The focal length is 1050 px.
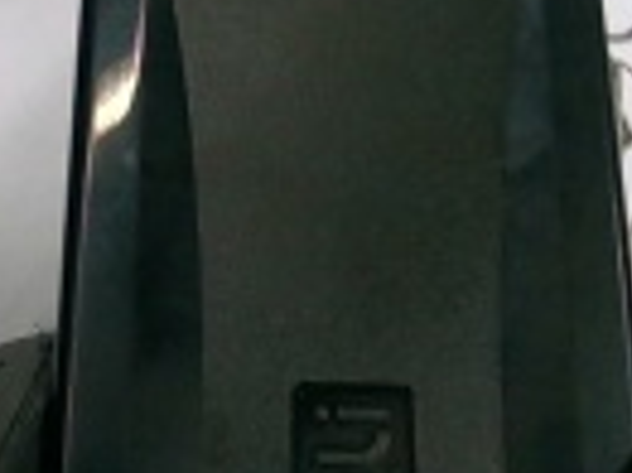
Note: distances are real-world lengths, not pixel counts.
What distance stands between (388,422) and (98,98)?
0.116ft

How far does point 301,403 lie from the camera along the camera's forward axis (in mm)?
78

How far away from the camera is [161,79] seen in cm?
8.7

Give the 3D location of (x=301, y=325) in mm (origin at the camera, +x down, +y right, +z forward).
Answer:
(7, -1, 80)

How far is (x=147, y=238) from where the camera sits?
0.08m

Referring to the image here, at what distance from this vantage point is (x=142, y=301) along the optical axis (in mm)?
80

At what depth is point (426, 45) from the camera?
9.1cm

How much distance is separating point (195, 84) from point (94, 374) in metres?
0.03

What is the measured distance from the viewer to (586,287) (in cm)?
8.5

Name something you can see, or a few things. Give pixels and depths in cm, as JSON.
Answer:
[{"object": "black eraser", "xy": [340, 398], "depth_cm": 7.9}]

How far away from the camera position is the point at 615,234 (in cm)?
8.7

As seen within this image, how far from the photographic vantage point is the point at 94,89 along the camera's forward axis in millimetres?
87

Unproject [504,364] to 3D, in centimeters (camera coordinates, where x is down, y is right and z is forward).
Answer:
(1.0, 1.4, 8.1)
